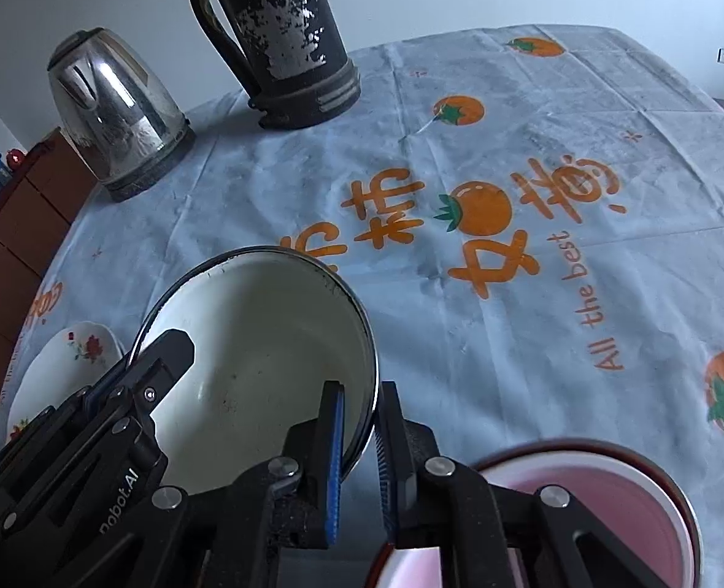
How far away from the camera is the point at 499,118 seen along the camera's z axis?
0.322m

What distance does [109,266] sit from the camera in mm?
361

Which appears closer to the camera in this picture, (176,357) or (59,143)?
(176,357)

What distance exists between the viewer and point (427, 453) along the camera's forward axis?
84mm

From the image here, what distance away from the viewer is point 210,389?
15.2 cm

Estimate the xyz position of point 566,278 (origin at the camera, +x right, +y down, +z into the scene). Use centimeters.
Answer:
(12.9, -1.0, 21.3)

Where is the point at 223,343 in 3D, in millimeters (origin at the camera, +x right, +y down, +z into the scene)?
(-61, 21, 157)

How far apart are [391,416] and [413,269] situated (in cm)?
16.1

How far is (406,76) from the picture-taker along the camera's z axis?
0.416 metres

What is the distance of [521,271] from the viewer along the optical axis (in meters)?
0.225

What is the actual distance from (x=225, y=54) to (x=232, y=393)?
0.391 meters

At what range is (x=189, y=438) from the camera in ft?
0.461

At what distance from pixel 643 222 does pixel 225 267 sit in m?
0.276

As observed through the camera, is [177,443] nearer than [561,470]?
No

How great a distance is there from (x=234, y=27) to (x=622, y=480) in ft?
1.518

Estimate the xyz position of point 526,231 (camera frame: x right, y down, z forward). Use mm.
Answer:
(114, -43, 241)

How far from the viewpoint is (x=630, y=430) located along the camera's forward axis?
0.153 metres

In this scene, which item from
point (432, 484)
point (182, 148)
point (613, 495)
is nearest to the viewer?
point (432, 484)

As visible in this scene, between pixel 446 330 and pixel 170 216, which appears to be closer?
pixel 446 330

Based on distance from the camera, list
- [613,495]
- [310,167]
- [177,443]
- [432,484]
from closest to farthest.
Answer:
[432,484], [613,495], [177,443], [310,167]

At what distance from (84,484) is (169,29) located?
1.046 metres

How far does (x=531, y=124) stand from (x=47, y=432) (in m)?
0.413

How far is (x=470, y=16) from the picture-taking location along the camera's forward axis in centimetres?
68.7
